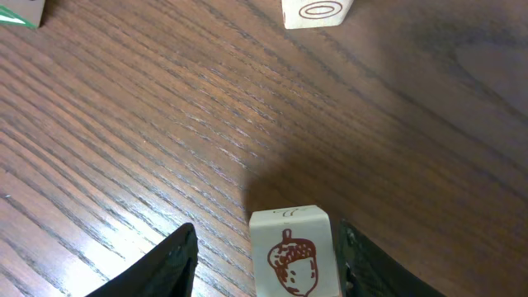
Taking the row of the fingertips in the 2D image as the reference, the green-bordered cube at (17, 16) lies above it.
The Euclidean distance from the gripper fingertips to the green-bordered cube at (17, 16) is 15.8cm.
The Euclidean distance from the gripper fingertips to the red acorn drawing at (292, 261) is 1.3cm.
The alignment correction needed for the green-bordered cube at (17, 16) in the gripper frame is 11.9cm to the left and 7.5cm up.
